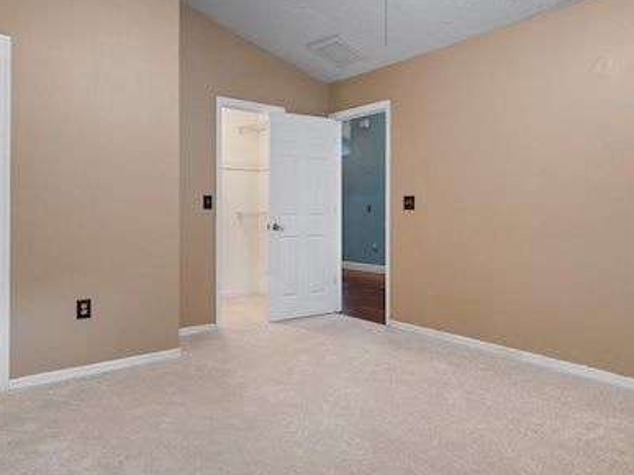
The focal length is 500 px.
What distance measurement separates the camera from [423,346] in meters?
3.91

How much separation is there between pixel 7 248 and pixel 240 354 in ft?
5.35

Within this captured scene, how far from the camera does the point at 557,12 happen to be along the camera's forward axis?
10.6 feet

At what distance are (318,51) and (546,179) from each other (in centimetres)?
228

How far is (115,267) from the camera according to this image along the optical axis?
326 centimetres

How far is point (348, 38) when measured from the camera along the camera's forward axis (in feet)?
13.6

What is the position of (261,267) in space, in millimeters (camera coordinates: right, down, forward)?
(-682, 360, 6229)

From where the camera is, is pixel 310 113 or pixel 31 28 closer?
pixel 31 28

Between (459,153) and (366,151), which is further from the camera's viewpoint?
(366,151)

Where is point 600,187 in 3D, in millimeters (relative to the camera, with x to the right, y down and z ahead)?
(1759, -315, 3096)

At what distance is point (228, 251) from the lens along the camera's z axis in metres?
6.05

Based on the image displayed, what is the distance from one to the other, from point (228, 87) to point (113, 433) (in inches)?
120

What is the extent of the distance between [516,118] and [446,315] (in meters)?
1.62

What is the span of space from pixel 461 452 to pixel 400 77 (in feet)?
10.5

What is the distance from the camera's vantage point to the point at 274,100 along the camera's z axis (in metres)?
4.75

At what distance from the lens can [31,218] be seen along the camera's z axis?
9.71 ft

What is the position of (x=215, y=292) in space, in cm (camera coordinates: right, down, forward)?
(-88, 47, 444)

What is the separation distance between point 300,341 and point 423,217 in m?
1.45

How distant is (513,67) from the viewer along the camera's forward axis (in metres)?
3.52

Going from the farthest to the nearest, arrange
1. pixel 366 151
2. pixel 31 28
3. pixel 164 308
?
pixel 366 151 > pixel 164 308 > pixel 31 28

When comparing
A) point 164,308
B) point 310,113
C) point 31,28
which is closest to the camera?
point 31,28

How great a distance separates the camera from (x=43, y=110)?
2954 millimetres
